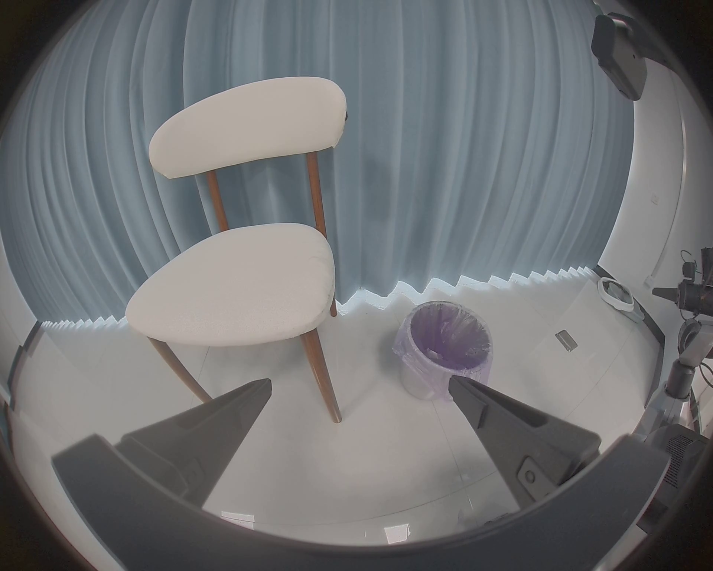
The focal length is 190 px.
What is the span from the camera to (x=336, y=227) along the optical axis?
62.7 cm

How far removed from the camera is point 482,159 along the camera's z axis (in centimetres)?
57.2

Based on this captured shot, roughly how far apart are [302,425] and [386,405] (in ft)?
0.843

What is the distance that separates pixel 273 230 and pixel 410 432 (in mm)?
661

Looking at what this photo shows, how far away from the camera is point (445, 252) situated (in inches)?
35.21

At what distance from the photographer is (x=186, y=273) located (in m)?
0.290

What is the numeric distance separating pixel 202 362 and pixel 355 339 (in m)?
0.642

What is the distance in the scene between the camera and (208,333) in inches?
7.81

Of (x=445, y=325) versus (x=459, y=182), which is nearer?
(x=445, y=325)

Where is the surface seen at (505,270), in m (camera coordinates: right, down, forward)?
(0.880, -0.094, 0.958)

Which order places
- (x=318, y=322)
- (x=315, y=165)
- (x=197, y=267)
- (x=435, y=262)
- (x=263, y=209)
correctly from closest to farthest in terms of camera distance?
1. (x=318, y=322)
2. (x=197, y=267)
3. (x=315, y=165)
4. (x=263, y=209)
5. (x=435, y=262)

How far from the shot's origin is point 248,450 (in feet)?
1.320

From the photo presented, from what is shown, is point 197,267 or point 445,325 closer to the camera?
point 197,267

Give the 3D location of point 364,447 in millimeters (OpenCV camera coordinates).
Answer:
(23, 440, 432)

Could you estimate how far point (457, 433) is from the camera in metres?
0.438

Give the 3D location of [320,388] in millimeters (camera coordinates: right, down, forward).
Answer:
(-73, 207, 359)

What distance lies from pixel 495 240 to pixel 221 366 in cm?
134.4

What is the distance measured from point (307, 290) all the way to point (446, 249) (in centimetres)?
83.0

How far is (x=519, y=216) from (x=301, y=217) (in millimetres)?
1024

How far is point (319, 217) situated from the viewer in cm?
54.3

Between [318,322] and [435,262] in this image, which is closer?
[318,322]

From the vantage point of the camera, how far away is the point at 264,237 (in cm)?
40.2

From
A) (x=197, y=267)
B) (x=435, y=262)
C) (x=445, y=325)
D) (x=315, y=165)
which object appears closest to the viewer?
(x=197, y=267)
